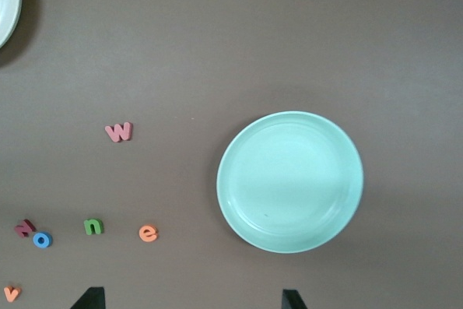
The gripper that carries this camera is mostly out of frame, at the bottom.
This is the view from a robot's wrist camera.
Before grasping the plate at x=290, y=170, should you move the gripper right? Return a boolean.
true
how much further forward from the gripper tips to the plate at x=290, y=170
Answer in centimeters. A rough figure will do. Leave out the unit.
27
quick one: wrist camera frame, up or down for the fingers to point at the plate at x=290, y=170
up
